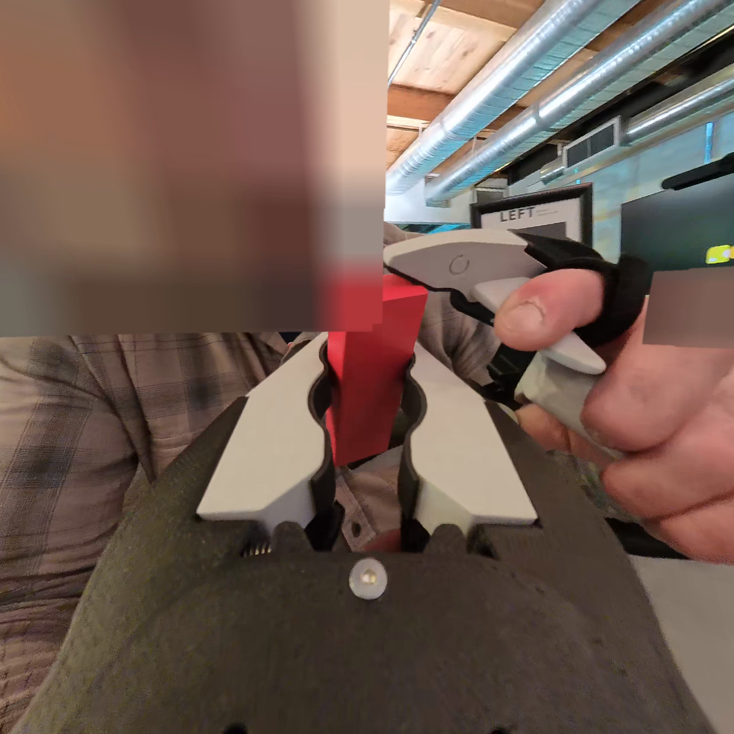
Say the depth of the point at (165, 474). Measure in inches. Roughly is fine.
3 in
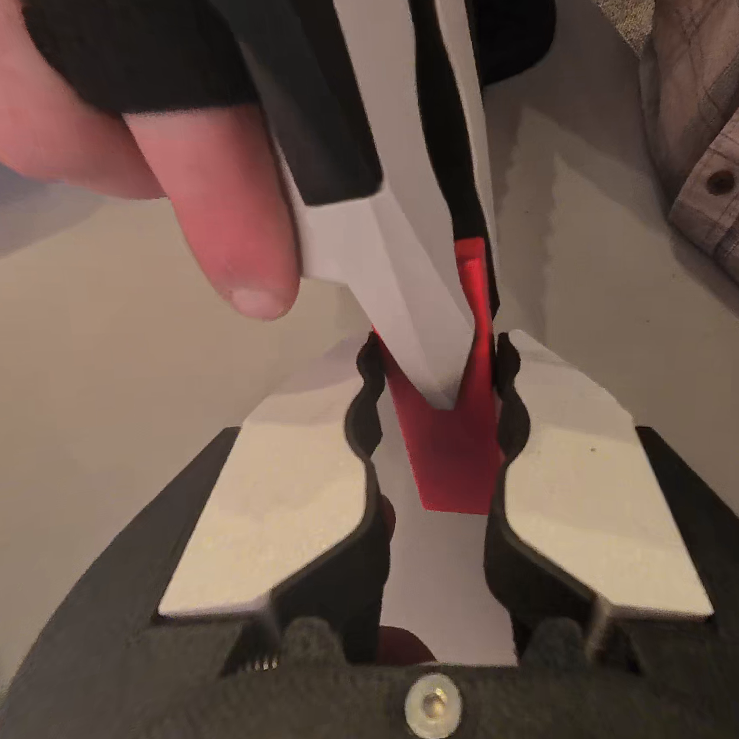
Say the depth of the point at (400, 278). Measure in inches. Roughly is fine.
3 in
